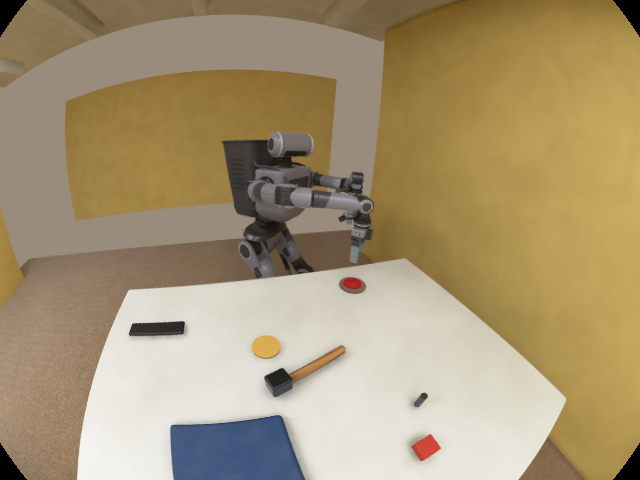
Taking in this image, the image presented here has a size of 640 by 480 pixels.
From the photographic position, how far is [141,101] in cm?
288.3

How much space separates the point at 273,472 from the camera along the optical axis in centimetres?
28.0

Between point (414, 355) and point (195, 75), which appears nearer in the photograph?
point (414, 355)

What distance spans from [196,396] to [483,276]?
1698mm

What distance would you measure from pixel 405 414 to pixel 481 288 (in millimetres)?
1268

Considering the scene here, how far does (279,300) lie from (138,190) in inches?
184.39

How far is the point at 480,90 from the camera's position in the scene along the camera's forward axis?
41.73 inches

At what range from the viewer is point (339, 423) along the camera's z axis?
1.392ft

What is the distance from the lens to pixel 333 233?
11.052ft

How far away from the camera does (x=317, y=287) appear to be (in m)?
0.945

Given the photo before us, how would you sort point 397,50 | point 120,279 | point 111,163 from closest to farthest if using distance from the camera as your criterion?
point 397,50 → point 120,279 → point 111,163

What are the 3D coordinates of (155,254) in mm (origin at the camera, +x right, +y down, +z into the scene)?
(-2070, 182, 2353)

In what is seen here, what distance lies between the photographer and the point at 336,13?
53.23 inches

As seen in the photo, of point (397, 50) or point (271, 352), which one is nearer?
point (271, 352)

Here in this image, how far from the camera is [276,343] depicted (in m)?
0.644

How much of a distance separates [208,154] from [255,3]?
3.118m

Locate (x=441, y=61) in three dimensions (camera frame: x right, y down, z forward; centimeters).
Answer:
(99.3, -145.9, 127.3)

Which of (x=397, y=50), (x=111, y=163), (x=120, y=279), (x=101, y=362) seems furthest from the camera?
(x=111, y=163)

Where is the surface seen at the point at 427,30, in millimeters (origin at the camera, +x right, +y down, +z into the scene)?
(961, -1873, 1261)

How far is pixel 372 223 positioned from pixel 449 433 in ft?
7.740

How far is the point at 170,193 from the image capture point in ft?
12.820

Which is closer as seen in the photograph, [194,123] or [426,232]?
[426,232]

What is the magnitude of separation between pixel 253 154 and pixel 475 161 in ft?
4.714
